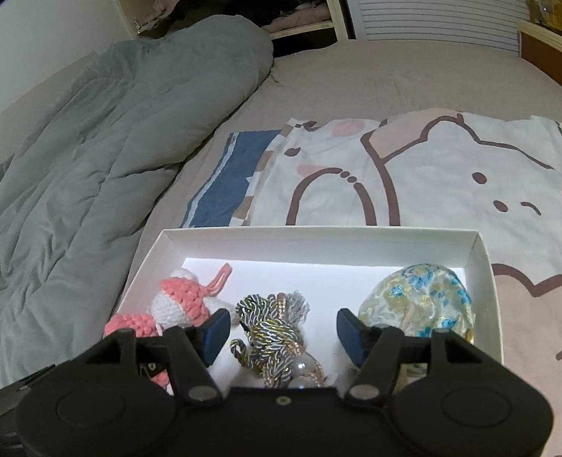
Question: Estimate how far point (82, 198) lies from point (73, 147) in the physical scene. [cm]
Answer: 26.5 cm.

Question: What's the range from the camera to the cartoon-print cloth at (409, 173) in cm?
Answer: 29.6 cm.

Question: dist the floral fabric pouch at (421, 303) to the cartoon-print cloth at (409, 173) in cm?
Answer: 17.8 cm.

